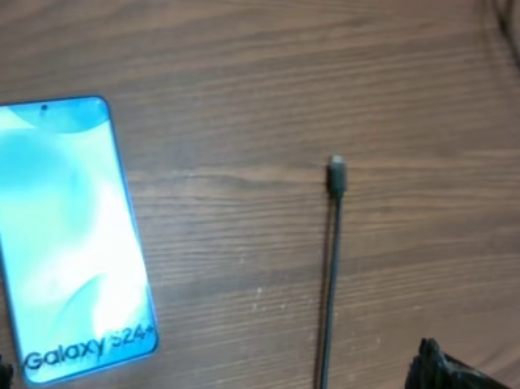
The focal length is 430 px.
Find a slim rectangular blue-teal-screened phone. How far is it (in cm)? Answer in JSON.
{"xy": [68, 237], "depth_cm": 23.8}
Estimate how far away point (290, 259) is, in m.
0.291
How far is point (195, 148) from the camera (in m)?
0.282
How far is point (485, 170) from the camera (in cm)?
36.3
